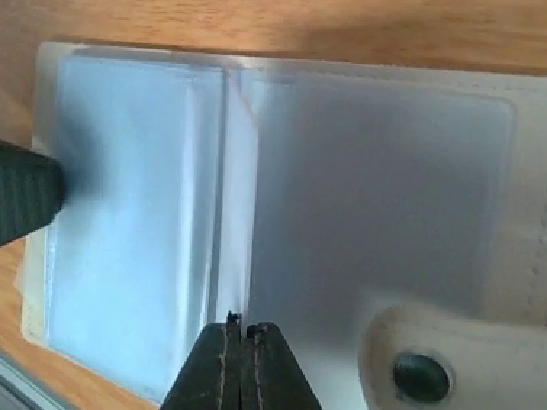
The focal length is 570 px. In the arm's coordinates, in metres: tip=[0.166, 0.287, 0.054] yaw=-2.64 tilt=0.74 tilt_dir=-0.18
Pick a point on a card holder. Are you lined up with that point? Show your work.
Card holder: pixel (367, 207)
Where the gripper would land if lowered straight down: (344, 300)
Error right in the picture ≈ 0.005 m
Error up in the picture ≈ 0.022 m
Picture right, in the arm's axes = (cos(yaw), sin(yaw)) = (cos(-2.64), sin(-2.64)) = (-0.877, -0.481)
Picture up, in the arm's axes = (-sin(yaw), cos(yaw)) = (0.481, -0.877)
Move = error right × picture right + error up × picture up = 0.005 × (-0.877, -0.481) + 0.022 × (0.481, -0.877) = (0.006, -0.022) m
New position = tip + move = (0.166, 0.287) + (0.006, -0.022) = (0.172, 0.265) m
Distance to move = √(0.006² + (-0.022)²) = 0.023 m
Lined up (within 0.02 m)? 0.023 ≥ 0.02, so no
